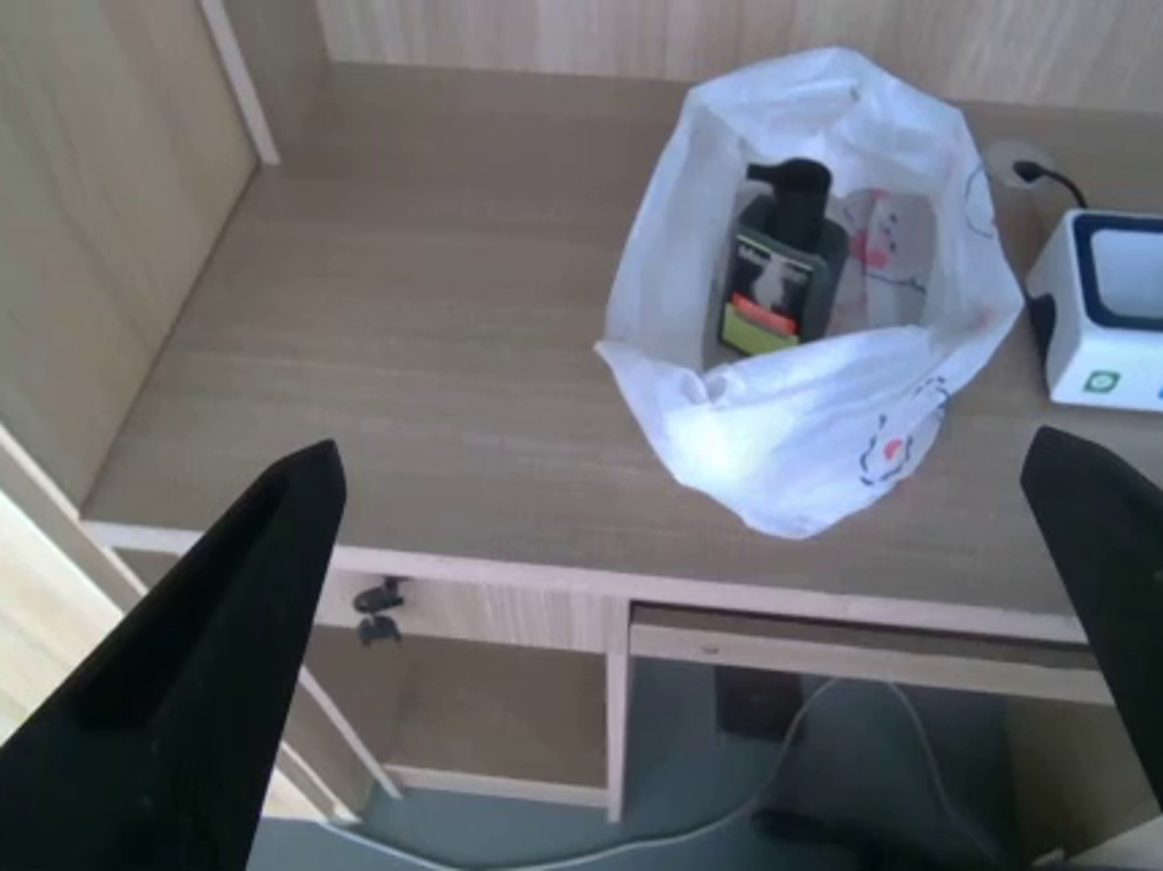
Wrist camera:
### After mirroring the image top-to-bottom, is the bottle seen at (x=793, y=244) on the left or right side?
right

### Turning the image 90 degrees counterclockwise, in which half would the bag seen at (x=788, y=431) land, top or bottom?
top

